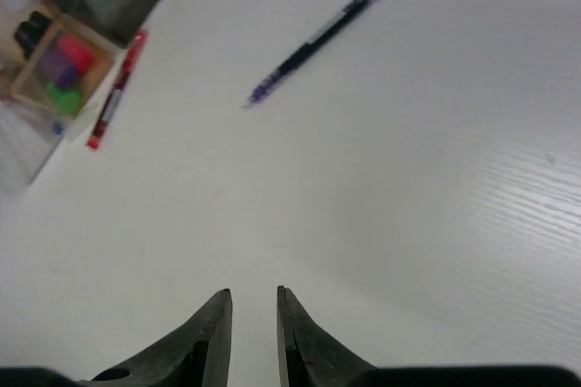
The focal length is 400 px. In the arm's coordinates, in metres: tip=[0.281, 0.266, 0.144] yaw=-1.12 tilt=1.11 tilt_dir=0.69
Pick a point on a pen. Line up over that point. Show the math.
Pen: pixel (308, 52)
Spot straight below the gripper: (340, 307)
Gap right in the picture ~ -0.012 m
Gap up in the picture ~ 0.179 m
Picture right, in the arm's axes = (cos(yaw), sin(yaw)) = (cos(-1.12), sin(-1.12)) = (0.436, -0.900)
Picture up, in the arm's axes = (-sin(yaw), cos(yaw)) = (0.900, 0.436)
Move = gap right * picture right + gap up * picture up = -0.012 * (0.436, -0.900) + 0.179 * (0.900, 0.436) = (0.156, 0.089) m
Goal = tip + move = (0.281, 0.266) + (0.156, 0.089) = (0.437, 0.355) m
Distance to move = sqrt(0.156**2 + 0.089**2) = 0.180 m
Lined up before the move (within 0.02 m)? 0.180 >= 0.02, so no
